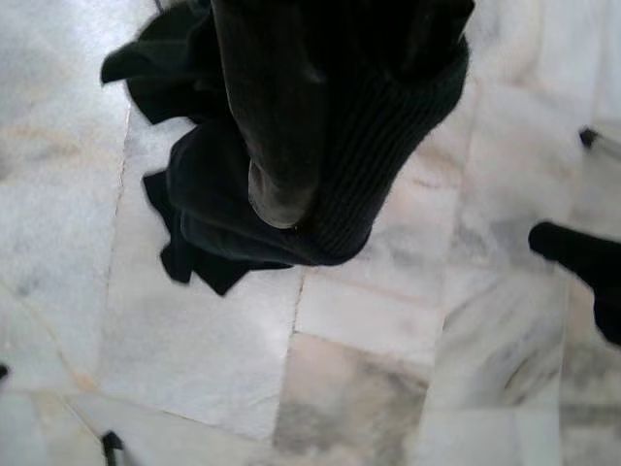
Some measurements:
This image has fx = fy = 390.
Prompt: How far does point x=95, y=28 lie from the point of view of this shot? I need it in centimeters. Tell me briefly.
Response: Along the camera's viewing axis, point x=95, y=28 is 58.0 centimeters out.

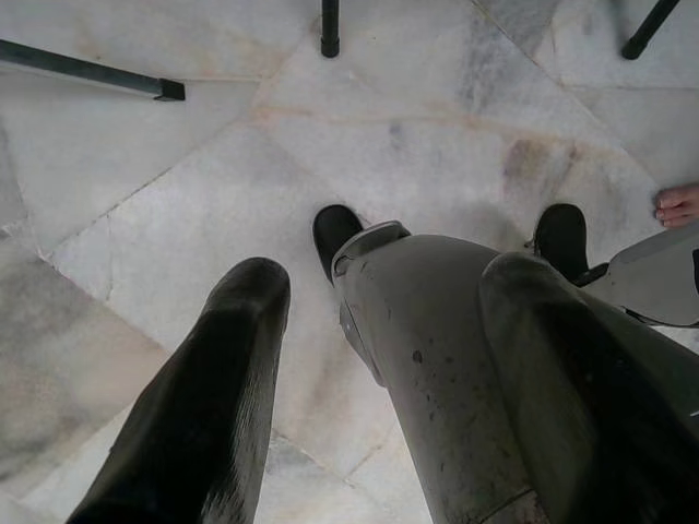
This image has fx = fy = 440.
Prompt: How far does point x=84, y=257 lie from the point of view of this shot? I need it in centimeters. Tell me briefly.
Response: Along the camera's viewing axis, point x=84, y=257 is 56.9 centimeters out.

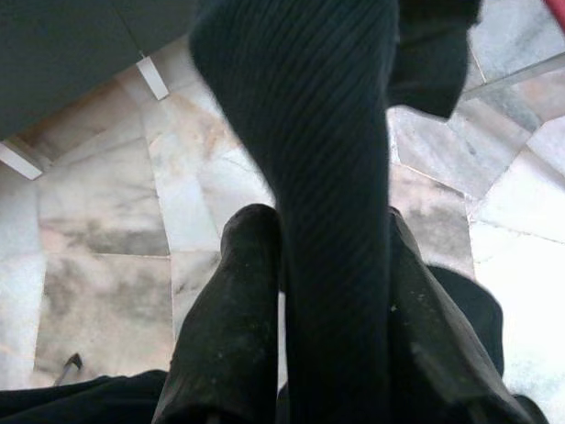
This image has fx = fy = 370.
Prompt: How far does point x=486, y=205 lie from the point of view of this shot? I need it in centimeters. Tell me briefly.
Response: Along the camera's viewing axis, point x=486, y=205 is 78.6 centimeters out.

